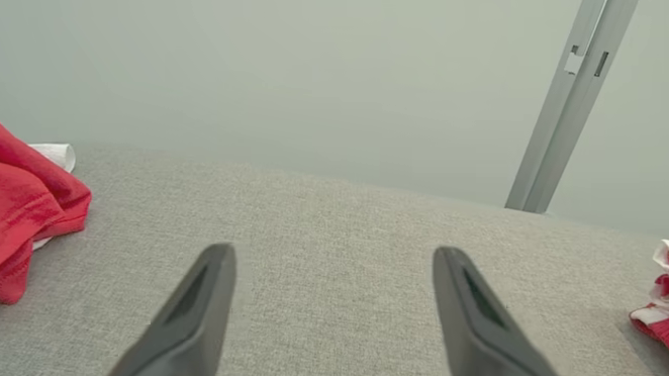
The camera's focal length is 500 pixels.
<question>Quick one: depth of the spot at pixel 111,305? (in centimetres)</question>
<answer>26.9 centimetres</answer>
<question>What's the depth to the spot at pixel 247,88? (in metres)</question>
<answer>0.762 metres</answer>
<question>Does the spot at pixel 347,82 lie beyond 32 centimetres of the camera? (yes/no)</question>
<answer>yes</answer>
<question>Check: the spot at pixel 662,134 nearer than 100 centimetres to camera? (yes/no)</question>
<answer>yes</answer>
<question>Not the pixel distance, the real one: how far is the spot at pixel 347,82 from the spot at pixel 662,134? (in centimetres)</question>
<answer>48.2 centimetres</answer>
